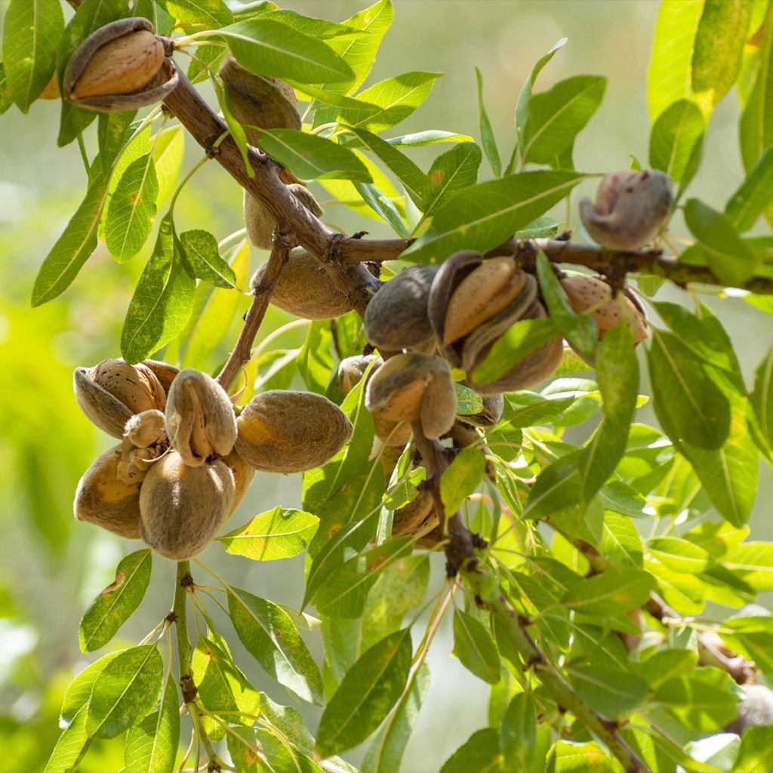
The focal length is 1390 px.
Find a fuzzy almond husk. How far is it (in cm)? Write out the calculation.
Position in the image: (290, 431)
Edges: (238, 435), (352, 426)
Apparent size = sqrt((352 - 238)**2 + (435 - 426)**2) = 114 px
Physical size ~ 3.8 cm
Distance = focal length * physical size / apparent size = 1390 * 3.8 / 114 = 46.3 cm
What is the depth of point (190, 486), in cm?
45.0
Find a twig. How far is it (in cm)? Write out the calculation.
Position in the image: (256, 309)
Edges: (225, 388), (287, 235)
Apparent size = sqrt((287 - 225)**2 + (388 - 235)**2) = 165 px
Physical size ~ 5.8 cm
Distance = focal length * physical size / apparent size = 1390 * 5.8 / 165 = 48.9 cm
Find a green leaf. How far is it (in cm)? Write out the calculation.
Position in the image: (490, 214)
Edges: (400, 257), (581, 174)
Apparent size = sqrt((581 - 400)**2 + (257 - 174)**2) = 199 px
Physical size ~ 5.8 cm
Distance = focal length * physical size / apparent size = 1390 * 5.8 / 199 = 40.5 cm
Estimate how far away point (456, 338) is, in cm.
40.6
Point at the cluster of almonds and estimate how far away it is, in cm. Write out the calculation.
Position in the image: (190, 450)
Edges: (86, 471), (350, 426)
Apparent size = sqrt((350 - 86)**2 + (471 - 426)**2) = 268 px
Physical size ~ 8.9 cm
Distance = focal length * physical size / apparent size = 1390 * 8.9 / 268 = 46.2 cm
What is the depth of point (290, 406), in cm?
46.1
